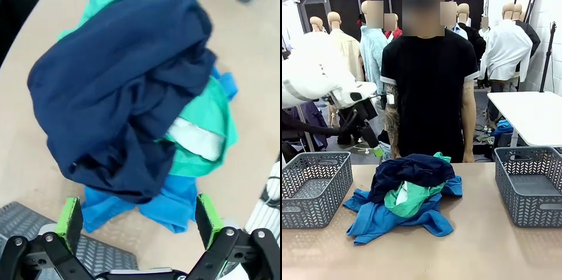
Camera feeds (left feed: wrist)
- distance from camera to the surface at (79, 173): 9 inches.
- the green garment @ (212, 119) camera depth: 11 inches.
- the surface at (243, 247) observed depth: 3 inches.
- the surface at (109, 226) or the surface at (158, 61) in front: The surface at (158, 61).
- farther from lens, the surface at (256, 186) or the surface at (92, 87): The surface at (256, 186).
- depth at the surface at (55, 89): 9 inches.
